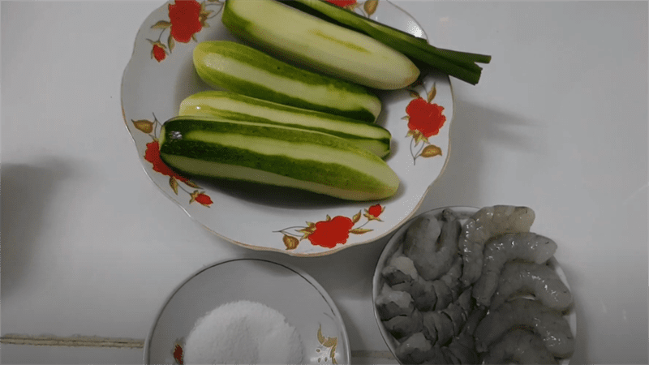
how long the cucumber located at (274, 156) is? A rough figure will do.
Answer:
16cm
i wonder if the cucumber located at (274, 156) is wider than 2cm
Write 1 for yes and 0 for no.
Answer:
1
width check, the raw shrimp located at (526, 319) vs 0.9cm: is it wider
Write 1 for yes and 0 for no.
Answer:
1
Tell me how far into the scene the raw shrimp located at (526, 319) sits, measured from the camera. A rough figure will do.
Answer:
35cm
